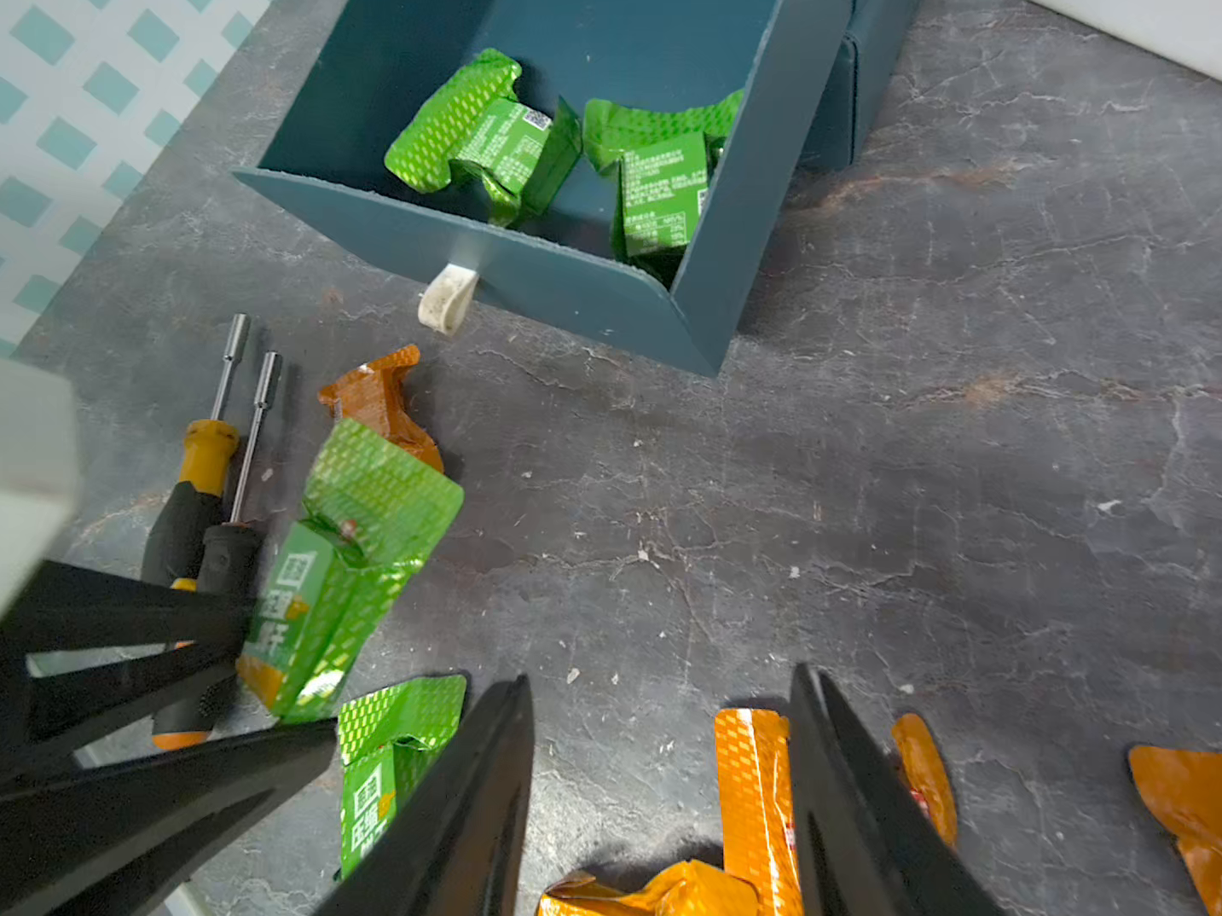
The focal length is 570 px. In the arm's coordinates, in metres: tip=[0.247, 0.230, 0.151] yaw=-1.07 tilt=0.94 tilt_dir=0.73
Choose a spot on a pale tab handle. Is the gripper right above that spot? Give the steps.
Pale tab handle: at (444, 305)
Spot straight below the gripper: (763, 709)
Offset right in the image ≈ -0.086 m
Offset up in the image ≈ 0.116 m
Image right, in the arm's axes = (cos(yaw), sin(yaw)) = (cos(-1.07), sin(-1.07)) = (0.480, -0.877)
Image up, in the arm's axes = (-sin(yaw), cos(yaw)) = (0.877, 0.480)
Move = offset right × image right + offset up × image up = -0.086 × (0.480, -0.877) + 0.116 × (0.877, 0.480) = (0.060, 0.131) m
Target = tip + move = (0.247, 0.230) + (0.060, 0.131) = (0.307, 0.361) m
Length of the move = √(0.060² + 0.131²) = 0.144 m
Lined up (within 0.02 m)? 0.144 ≥ 0.02, so no
